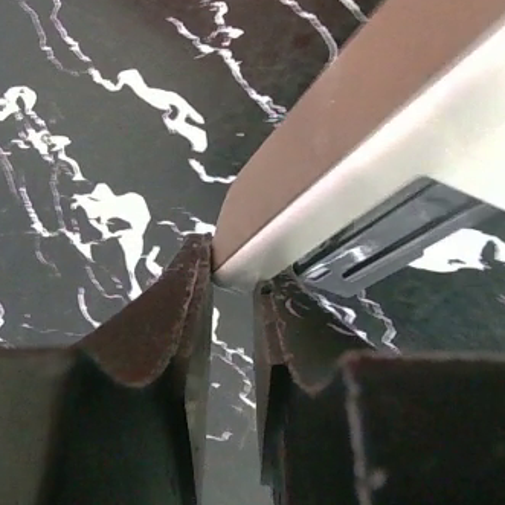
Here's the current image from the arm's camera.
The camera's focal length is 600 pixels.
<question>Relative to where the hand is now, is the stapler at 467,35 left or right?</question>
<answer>right</answer>
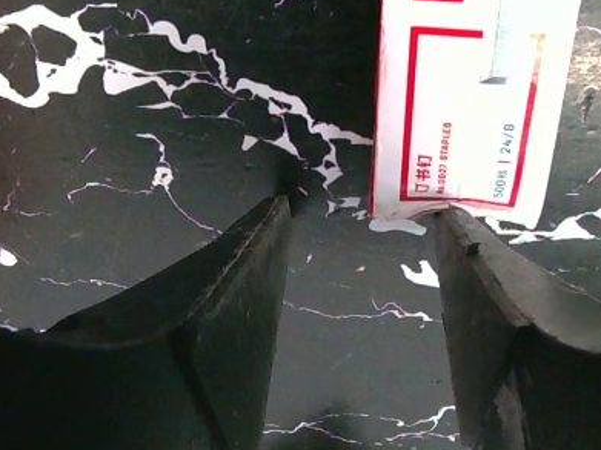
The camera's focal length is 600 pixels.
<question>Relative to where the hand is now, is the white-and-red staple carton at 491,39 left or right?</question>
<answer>right</answer>
